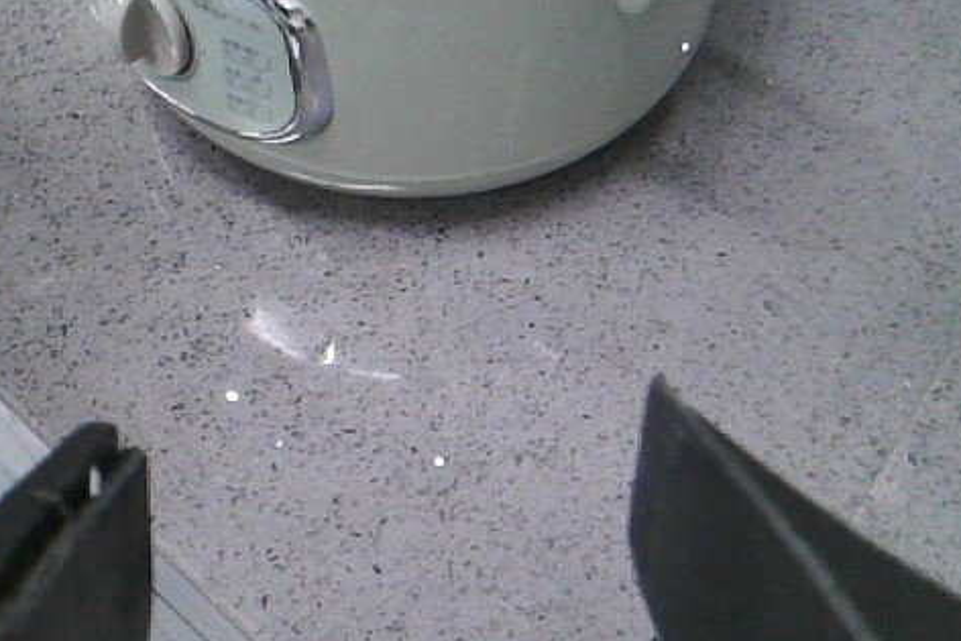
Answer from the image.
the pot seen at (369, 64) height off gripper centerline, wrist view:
0.3 inches up.
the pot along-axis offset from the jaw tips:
8.0 inches.
